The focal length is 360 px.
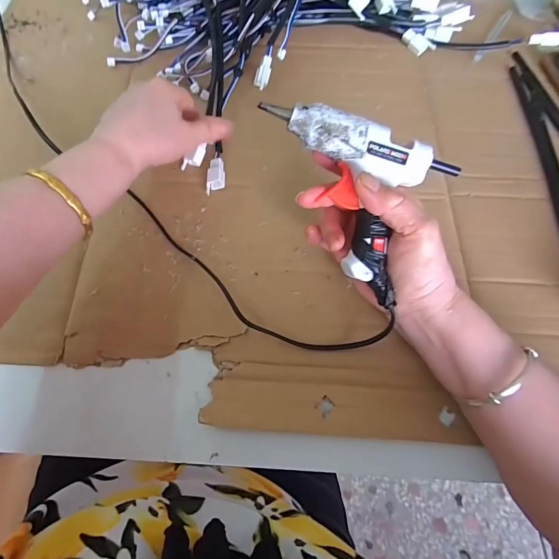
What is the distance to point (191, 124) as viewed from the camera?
0.986 ft

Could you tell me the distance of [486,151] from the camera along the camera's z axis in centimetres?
39.7

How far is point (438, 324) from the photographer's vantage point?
0.268 meters

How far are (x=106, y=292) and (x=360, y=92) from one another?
0.359 metres

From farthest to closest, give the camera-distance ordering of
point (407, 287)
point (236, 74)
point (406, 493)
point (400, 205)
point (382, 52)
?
point (406, 493), point (382, 52), point (236, 74), point (407, 287), point (400, 205)

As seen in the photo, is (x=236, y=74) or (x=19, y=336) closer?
(x=19, y=336)

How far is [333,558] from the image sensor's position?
237mm

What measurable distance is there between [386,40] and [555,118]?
211mm

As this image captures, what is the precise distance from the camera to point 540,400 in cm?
25.0

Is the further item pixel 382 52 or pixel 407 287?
pixel 382 52

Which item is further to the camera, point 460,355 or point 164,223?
point 164,223

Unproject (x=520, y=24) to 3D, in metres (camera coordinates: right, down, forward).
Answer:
(0.309, -0.333, 0.481)

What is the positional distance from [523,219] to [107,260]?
0.390 m

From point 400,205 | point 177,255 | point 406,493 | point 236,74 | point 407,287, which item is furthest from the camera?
point 406,493

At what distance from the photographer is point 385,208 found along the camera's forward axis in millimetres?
244

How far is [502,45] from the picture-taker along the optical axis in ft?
1.485

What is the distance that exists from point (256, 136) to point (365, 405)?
0.939ft

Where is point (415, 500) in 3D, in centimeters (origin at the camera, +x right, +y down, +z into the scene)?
(33.0, 54.8, 99.4)

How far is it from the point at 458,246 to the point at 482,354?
133 mm

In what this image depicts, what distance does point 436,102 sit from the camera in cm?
42.5

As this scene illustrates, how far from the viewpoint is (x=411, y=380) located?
0.303 m

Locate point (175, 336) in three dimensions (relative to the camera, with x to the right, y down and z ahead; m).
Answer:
(-0.088, 0.046, 0.299)

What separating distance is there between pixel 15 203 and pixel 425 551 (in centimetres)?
113.6
